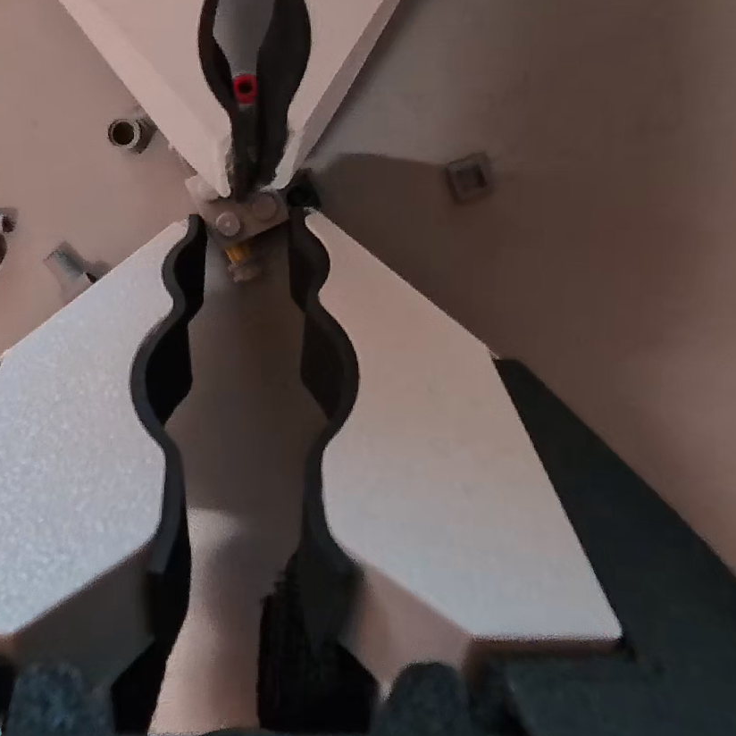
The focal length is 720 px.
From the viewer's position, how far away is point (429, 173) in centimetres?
15.5

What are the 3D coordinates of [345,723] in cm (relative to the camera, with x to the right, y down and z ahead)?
(-0.8, 7.6, 17.0)

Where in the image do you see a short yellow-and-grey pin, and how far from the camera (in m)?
(242, 262), 0.147 m

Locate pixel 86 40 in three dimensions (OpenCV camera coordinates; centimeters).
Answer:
(-6.4, -7.4, 14.6)

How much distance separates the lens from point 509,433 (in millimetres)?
89

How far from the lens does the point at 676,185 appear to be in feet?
0.520

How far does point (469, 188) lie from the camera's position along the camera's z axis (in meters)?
0.155

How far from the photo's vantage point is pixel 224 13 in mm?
147

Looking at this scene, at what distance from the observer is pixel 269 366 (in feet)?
0.521

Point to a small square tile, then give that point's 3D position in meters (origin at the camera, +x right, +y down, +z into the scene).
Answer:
[469,178], at (0.020, -0.042, 0.155)

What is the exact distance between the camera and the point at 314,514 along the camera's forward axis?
0.248 ft

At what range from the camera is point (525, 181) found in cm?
15.7
